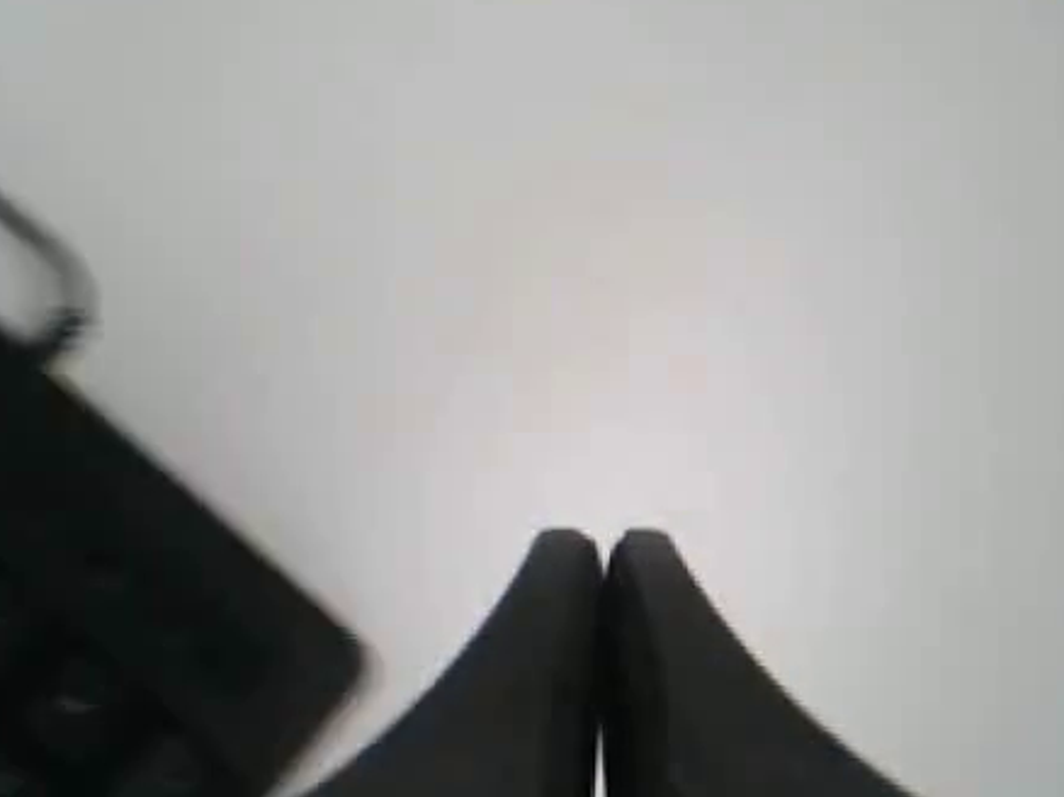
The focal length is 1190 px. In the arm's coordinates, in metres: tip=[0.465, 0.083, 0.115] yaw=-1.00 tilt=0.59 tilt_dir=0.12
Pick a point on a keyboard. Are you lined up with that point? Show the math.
Keyboard: at (69, 679)
Going straight down, the gripper lands at: (402, 610)
Gap right in the picture: about -0.059 m
Gap up in the picture: about -0.010 m
Picture right, in the arm's axes = (cos(yaw), sin(yaw)) = (cos(-1.00), sin(-1.00)) = (0.540, -0.841)
Picture up, in the arm's axes = (-sin(yaw), cos(yaw)) = (0.841, 0.540)
Move = gap right * picture right + gap up * picture up = -0.059 * (0.540, -0.841) + (-0.010) * (0.841, 0.540) = (-0.040, 0.044) m
New position = tip + move = (0.465, 0.083) + (-0.040, 0.044) = (0.425, 0.127) m
Length of the move = sqrt((-0.040)^2 + 0.044^2) = 0.059 m
Lined up (within 0.02 m)? 0.059 >= 0.02, so no
